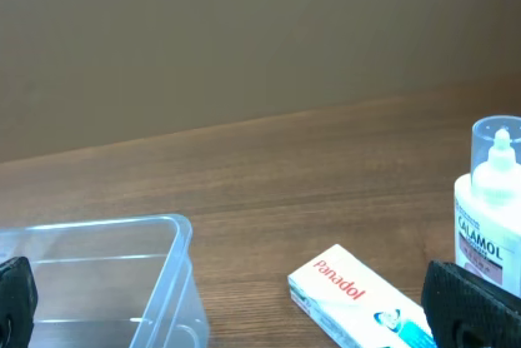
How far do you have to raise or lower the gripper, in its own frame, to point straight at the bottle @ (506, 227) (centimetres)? down 6.3
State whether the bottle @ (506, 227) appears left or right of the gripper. right
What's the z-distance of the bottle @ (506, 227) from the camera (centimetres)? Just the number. 21.1
